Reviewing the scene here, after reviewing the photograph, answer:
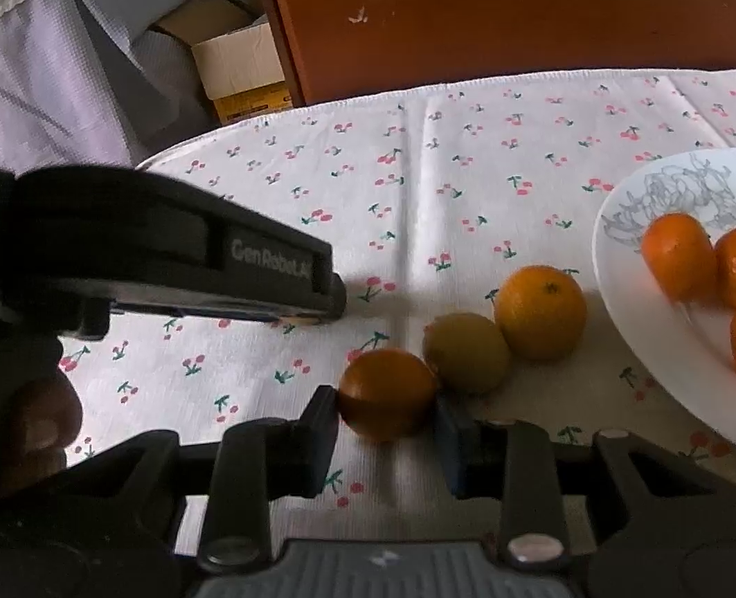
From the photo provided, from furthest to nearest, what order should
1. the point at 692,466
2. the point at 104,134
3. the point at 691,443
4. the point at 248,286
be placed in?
1. the point at 104,134
2. the point at 691,443
3. the point at 248,286
4. the point at 692,466

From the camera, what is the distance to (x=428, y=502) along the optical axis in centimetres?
14.8

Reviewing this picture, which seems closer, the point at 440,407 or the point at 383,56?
the point at 440,407

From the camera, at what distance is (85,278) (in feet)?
0.268

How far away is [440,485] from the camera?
0.499 ft

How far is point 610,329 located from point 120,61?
0.533 m

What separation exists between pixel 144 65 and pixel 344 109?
26.8 centimetres

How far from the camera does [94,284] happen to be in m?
0.087

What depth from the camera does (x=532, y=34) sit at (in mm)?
341

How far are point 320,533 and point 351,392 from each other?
49mm

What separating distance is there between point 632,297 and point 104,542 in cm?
17.7

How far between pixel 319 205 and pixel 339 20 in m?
0.172

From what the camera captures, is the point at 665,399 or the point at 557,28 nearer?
the point at 665,399

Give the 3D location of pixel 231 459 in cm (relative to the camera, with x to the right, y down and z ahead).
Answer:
(-2.3, 2.7, 8.1)

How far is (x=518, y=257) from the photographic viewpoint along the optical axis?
0.730 feet

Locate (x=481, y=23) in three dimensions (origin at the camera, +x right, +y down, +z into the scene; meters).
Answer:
(0.084, -0.207, 0.341)

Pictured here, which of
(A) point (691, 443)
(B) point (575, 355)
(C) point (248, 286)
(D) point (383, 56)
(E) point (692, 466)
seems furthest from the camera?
(D) point (383, 56)

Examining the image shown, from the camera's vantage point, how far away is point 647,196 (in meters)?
0.213

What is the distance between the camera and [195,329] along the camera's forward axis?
233mm

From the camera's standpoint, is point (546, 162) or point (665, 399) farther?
point (546, 162)

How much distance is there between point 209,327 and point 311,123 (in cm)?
20.7

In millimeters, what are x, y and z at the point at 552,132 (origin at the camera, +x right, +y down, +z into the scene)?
(115, -103, 295)

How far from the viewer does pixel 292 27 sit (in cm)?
36.5
